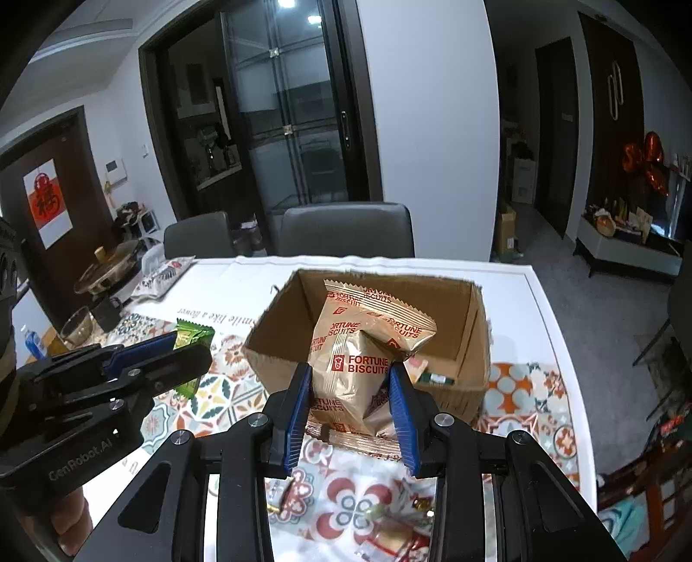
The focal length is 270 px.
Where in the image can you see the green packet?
(192,337)

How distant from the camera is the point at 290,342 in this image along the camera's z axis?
1.123 feet

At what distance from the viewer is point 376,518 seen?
21.9cm

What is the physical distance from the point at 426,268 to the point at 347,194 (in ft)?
3.21

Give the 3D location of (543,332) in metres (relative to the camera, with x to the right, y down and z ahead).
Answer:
(0.343, 0.062, 0.381)

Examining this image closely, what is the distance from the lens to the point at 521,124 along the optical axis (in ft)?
7.78

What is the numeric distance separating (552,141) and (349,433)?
3338 mm

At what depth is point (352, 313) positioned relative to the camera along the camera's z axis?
123 millimetres

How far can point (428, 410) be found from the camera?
8.2 cm

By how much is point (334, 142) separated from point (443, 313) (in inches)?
50.02

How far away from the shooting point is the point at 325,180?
140.8 cm

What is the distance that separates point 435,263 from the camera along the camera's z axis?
59.0 centimetres

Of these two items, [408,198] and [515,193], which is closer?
[408,198]

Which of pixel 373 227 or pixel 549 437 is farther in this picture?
pixel 373 227

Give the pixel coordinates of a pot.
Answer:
[106,268]

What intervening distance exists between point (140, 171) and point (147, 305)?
1.66m

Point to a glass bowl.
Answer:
(78, 333)

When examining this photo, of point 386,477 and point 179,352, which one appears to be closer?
point 179,352

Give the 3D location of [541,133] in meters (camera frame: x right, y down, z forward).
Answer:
(2.253, -1.936, 2.068)

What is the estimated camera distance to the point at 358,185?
134.6cm

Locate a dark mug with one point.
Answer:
(106, 311)
